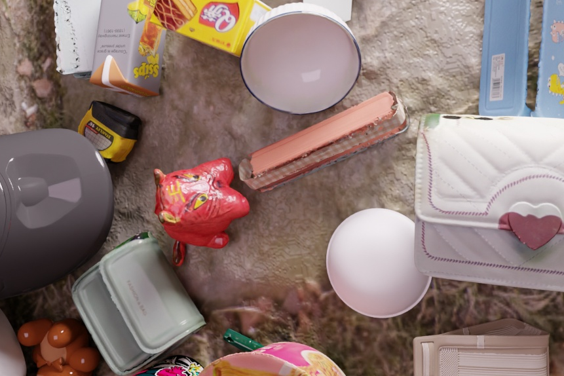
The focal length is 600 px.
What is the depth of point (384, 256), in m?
0.57
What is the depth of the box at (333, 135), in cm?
62.3
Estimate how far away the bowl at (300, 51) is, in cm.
60.4
